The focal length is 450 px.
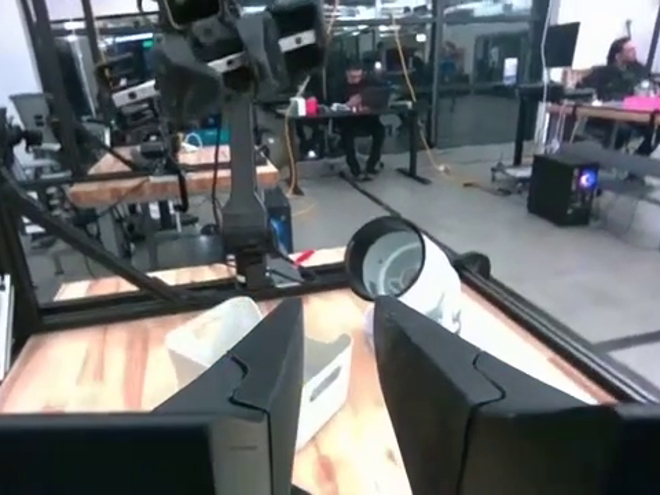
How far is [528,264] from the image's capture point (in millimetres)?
2760

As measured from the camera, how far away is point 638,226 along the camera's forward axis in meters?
3.200

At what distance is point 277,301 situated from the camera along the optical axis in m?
0.765

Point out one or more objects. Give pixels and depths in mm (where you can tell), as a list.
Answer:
- cup (406, 270)
- bin (327, 391): 478 mm

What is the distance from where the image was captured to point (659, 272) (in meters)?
2.631

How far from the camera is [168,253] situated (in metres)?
2.293

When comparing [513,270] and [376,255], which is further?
[513,270]

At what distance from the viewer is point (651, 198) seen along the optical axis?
10.388 feet

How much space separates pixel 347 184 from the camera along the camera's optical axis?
459.6 cm

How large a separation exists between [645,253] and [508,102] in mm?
2618

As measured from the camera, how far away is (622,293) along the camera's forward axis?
7.905 feet

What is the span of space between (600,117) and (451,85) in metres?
1.934

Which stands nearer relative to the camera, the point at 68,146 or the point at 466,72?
the point at 68,146

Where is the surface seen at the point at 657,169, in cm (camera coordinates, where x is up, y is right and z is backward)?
(50.6, 213.0, -302.5)

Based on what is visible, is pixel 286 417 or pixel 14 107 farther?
pixel 14 107

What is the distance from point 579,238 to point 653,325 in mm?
1110

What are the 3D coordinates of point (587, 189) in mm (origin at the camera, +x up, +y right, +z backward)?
(415, 1824, -3281)

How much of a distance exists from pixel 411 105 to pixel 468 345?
4.847 metres
